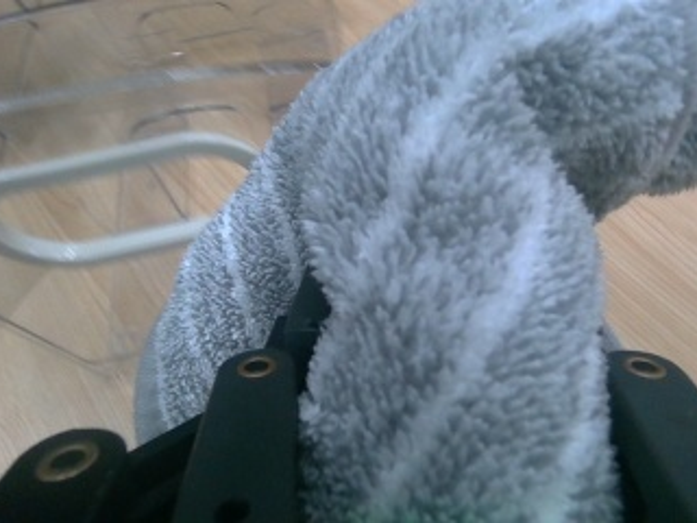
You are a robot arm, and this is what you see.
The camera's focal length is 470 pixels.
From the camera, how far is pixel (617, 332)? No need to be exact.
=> 8 in.
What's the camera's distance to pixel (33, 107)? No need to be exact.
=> 13 in.
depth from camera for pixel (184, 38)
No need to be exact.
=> 14 in.
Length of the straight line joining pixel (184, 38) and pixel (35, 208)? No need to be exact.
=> 7 in.
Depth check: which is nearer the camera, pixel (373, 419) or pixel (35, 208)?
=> Pixel (373, 419).
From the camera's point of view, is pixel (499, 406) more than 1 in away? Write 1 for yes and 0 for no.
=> 1
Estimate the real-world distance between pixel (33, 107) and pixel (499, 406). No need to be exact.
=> 15 in.
